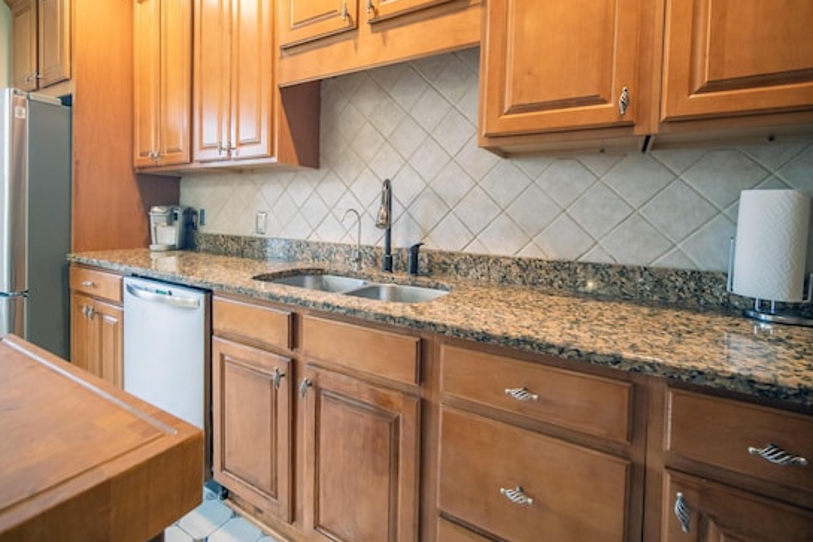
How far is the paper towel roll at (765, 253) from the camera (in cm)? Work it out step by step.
Opposite edges: (771, 189), (771, 301)
Physical span ≈ 28.4 cm
Span in pixels = 301 - 189 = 112 px
Focal length ≈ 410 px
Distance = focal length · physical span / span in pixels = 410 · 28.4 / 112 = 104.0 cm
